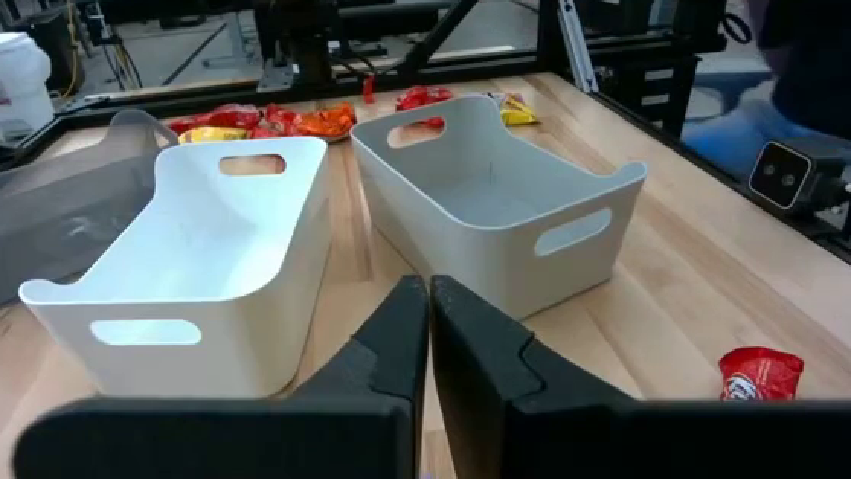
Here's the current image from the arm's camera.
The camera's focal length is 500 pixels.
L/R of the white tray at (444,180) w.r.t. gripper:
right
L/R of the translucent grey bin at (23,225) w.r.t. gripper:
left
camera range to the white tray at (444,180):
0.465 metres
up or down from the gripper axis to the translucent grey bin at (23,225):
down
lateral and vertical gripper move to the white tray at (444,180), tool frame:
right 0.047 metres, down 0.078 metres
